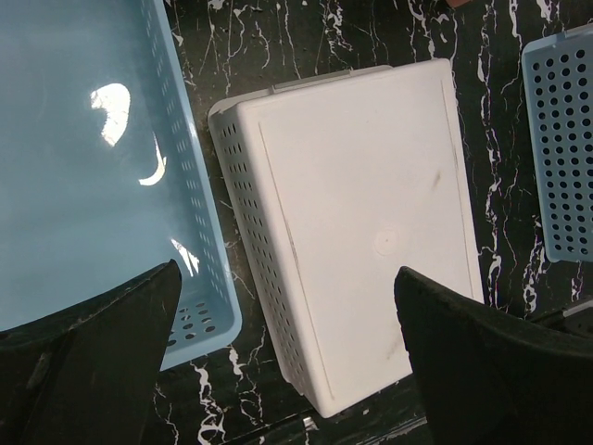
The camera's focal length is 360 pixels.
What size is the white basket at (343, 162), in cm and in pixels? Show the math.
Physical size ≈ 26.4 cm
Opposite edges: (325, 77), (402, 376)
Apparent size = √((402 - 325)² + (376 - 77)²) = 309 px
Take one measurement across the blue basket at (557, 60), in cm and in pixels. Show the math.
Physical size ≈ 29.1 cm
Opposite edges: (557, 34), (557, 260)
Apparent size = 260 - 34 = 226 px
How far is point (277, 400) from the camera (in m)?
0.382
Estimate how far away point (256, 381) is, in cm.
37.0
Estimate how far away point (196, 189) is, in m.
0.266
